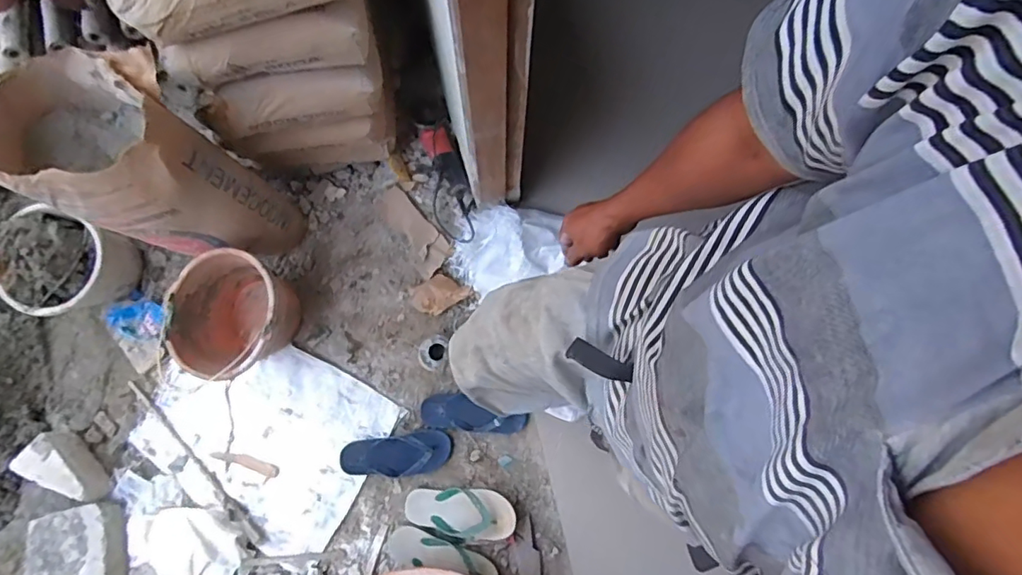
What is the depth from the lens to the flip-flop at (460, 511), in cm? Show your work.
Edges: (404, 511), (517, 517)
Physical size across the line of sight ≈ 26.2 cm
Apparent size = √((517 − 404)² + (517 − 511)²) = 113 px
Focal length ≈ 560 px
Distance = focal length × physical size ÷ apparent size = 560 × 26.2 ÷ 113 = 129.8 cm
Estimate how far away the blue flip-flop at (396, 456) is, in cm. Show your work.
Edges: (340, 466), (453, 446)
Physical size across the line of sight ≈ 27.1 cm
Apparent size = √((453 − 340)² + (466 − 446)²) = 115 px
Distance = focal length × physical size ÷ apparent size = 560 × 27.1 ÷ 115 = 132.0 cm
